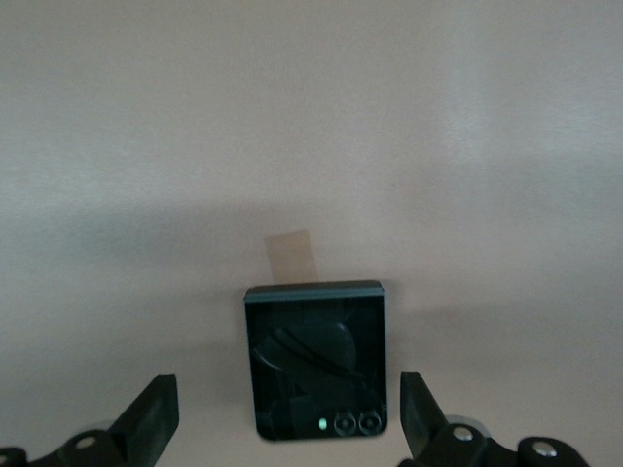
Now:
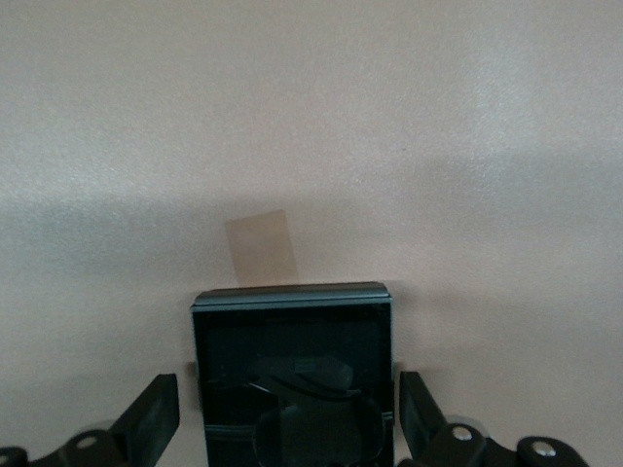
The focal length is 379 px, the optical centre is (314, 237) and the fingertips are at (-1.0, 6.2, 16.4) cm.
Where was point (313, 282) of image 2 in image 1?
[329, 277]
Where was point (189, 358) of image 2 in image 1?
[241, 339]
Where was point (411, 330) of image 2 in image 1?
[400, 315]
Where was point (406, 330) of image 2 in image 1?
[396, 315]
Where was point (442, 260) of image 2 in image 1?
[424, 256]
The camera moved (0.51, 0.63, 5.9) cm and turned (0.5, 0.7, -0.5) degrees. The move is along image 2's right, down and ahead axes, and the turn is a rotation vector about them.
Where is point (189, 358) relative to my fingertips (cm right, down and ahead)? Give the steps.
In image 1: (241, 339)
Lens distortion: small
Without the rotation = (241, 339) rotated by (-0.5, -0.7, 0.5) degrees = (235, 342)
Parallax in x = 235 - 189 = 46 px
Pixels from centre = 235 - 314 = -79 px
Depth = (focal length * move right - pixels from centre * move ahead) / parallax = (379 * 0.51 - (-79) * 5.9) / 46 = (193.29 - (-466.1)) / 46 = 659.39 / 46 = 14.3 cm
Right of the camera = (x - centre x) * depth / focal length = (189 - 314) * 14.3 / 379 = -4.7 cm
Down from the camera = (y - centre y) * depth / focal length = (358 - 237) * 14.3 / 379 = 4.6 cm
Offset = (right, down, depth) - fingertips = (-4.7, 4.6, 14.3) - (-1.0, 6.2, 16.4) = (-3.7, -1.6, -2.1) cm
Is that point where the fingertips would close? no
